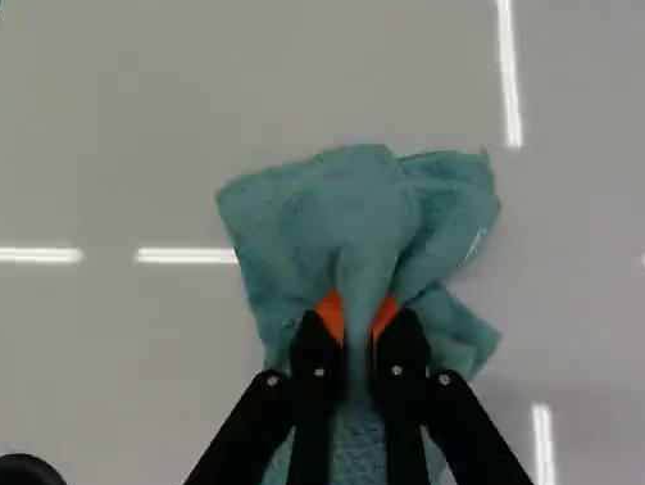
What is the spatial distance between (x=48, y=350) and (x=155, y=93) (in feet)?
0.696

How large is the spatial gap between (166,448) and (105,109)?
26.4 cm

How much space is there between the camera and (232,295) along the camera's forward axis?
8.91 inches

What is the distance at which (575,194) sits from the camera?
0.210 meters

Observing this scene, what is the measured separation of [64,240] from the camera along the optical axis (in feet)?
0.824

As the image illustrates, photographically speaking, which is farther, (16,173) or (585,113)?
(16,173)

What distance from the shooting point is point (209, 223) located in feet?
0.787

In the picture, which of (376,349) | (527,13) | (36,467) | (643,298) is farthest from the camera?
(527,13)

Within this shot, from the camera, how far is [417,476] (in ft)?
0.282

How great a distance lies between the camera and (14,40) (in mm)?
299

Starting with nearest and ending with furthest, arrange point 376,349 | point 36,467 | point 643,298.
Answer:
point 376,349
point 643,298
point 36,467

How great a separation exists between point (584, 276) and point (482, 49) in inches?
7.80

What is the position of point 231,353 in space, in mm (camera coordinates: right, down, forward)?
(-62, 77, 218)

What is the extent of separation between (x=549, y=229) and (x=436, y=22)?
0.196 m

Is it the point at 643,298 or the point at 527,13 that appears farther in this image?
the point at 527,13

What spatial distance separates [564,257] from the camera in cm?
20.2

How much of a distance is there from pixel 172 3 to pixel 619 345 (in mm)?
452

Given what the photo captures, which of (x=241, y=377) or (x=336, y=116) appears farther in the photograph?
(x=336, y=116)

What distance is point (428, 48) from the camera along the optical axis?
0.250m

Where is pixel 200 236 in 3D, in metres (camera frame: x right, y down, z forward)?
(-0.089, -0.004, 0.239)

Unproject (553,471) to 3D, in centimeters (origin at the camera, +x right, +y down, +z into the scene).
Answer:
(14.8, 14.8, 17.6)

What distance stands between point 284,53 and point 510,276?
25.4cm

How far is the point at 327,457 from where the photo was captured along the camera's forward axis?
3.77 inches
